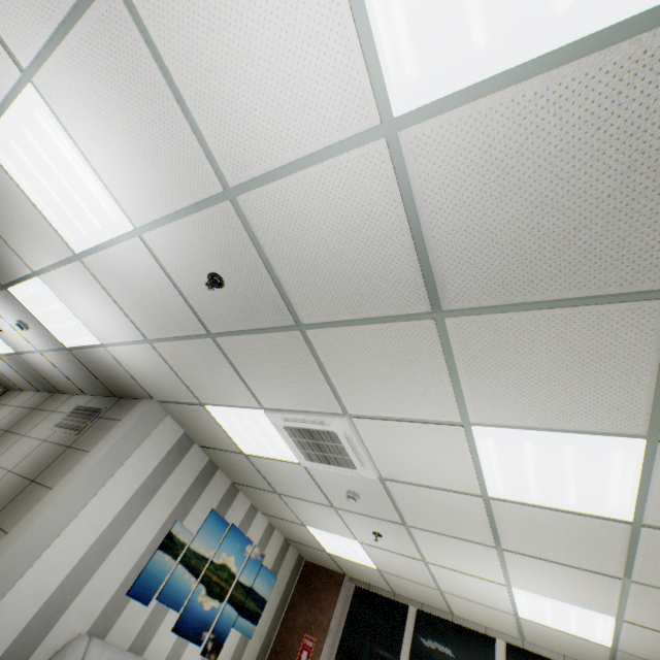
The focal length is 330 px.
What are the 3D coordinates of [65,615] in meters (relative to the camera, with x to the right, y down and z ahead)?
(-2.83, 3.05, 3.54)

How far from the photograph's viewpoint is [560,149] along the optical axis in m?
1.25

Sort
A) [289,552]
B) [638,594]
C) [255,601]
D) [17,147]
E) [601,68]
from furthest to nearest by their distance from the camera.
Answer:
[289,552] > [255,601] > [638,594] > [17,147] > [601,68]

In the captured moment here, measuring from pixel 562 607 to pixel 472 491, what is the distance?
7.60ft

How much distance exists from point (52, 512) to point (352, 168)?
176 inches

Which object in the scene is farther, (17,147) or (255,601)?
(255,601)

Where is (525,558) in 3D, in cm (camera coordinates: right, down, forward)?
(198, 231, 334)

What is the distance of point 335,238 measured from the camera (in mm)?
1867

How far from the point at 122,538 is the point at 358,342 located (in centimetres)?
409

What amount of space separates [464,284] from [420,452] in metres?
1.73

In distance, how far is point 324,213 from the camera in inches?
70.8

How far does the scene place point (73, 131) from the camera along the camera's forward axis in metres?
2.10

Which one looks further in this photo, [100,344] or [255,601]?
[255,601]

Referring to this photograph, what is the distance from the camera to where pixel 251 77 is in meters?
1.51

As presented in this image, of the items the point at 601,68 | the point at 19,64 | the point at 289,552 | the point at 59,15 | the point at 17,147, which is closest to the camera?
the point at 601,68

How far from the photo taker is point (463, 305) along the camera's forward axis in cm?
183

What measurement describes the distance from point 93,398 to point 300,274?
513cm

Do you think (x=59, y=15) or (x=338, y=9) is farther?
(x=59, y=15)

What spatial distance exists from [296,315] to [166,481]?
370 centimetres

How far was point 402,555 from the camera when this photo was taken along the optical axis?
182 inches

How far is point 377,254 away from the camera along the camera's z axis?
5.99ft

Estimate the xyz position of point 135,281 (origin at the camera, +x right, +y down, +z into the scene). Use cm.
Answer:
(-170, -43, 289)

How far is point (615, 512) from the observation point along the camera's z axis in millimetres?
2406
